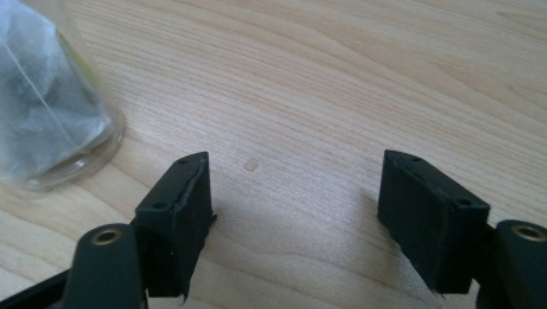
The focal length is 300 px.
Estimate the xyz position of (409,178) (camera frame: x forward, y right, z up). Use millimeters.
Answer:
(75, 34, -6)

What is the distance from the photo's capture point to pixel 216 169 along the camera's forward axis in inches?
4.56

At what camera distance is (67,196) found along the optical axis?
0.11 m

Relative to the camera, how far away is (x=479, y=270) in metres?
0.06

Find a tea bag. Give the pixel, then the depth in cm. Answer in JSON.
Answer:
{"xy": [34, 102], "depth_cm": 10.0}

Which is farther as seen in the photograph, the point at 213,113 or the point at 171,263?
the point at 213,113

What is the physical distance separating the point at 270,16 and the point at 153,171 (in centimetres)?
10.3

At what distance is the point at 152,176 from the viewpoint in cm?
11.4

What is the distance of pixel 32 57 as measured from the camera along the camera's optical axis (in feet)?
0.32

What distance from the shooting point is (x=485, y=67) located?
0.470 ft

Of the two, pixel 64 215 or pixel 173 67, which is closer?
pixel 64 215

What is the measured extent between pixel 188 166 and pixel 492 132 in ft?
0.40

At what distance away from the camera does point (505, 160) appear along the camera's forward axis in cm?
11.9

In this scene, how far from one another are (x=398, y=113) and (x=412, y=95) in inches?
0.51

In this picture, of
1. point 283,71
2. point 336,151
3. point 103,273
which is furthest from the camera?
point 283,71

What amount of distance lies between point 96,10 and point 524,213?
21.9cm

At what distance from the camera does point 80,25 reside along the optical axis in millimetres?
158

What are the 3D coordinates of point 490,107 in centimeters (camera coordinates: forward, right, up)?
(13.2, 9.4, 2.0)
